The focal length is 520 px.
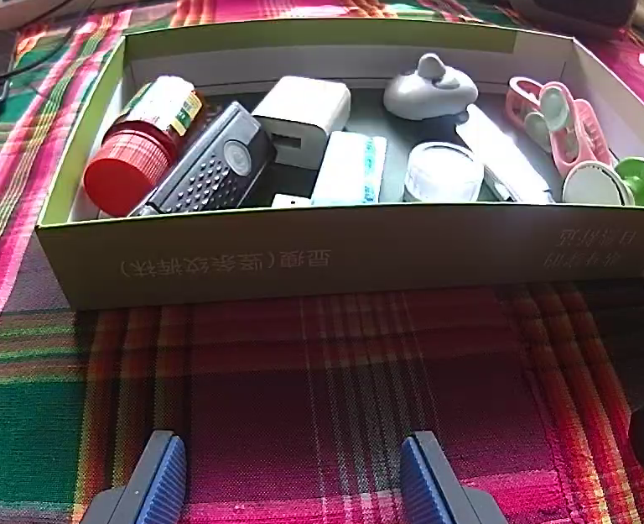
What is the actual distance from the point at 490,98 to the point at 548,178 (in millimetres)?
66

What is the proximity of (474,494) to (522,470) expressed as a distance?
0.043 meters

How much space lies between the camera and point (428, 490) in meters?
0.090

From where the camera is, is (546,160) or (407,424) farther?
(546,160)

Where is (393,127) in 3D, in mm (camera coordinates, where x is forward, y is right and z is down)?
(225, 32, -60)

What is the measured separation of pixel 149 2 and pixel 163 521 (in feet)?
1.314

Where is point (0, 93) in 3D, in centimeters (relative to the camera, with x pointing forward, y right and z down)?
(24.0, -17.8, -10.0)

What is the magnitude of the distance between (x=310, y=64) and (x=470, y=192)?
0.382ft

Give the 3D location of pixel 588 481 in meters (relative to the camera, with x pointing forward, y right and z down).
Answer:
(0.116, 0.073, 0.057)

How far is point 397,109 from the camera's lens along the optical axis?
22.2 cm

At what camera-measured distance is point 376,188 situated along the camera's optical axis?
170mm

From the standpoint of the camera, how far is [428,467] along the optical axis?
0.094 m

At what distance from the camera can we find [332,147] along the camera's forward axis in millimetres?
183

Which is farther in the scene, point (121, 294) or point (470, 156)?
point (470, 156)

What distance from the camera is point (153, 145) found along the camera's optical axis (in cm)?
16.5

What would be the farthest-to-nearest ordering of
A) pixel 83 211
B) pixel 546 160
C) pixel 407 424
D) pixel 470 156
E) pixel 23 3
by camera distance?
1. pixel 23 3
2. pixel 546 160
3. pixel 470 156
4. pixel 83 211
5. pixel 407 424

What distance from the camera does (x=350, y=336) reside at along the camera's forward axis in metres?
0.147

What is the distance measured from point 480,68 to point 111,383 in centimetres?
23.4

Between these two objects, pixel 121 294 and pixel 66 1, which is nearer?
pixel 121 294

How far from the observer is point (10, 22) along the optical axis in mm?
354

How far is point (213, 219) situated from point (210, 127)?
0.175ft

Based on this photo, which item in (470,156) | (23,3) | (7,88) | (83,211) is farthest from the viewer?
(23,3)

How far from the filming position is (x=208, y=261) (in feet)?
0.455
